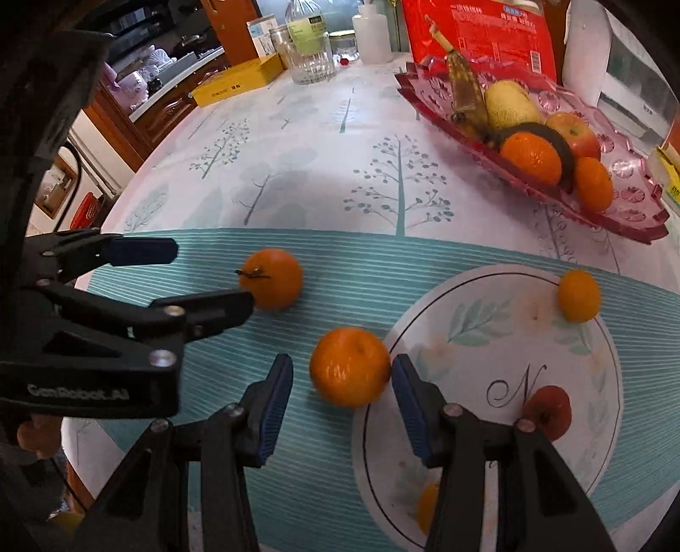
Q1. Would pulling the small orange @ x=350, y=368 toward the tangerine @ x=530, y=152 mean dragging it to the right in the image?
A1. Yes

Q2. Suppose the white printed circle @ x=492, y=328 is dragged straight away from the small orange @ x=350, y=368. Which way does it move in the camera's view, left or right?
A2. Right

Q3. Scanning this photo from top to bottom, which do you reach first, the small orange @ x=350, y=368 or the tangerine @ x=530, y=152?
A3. The tangerine

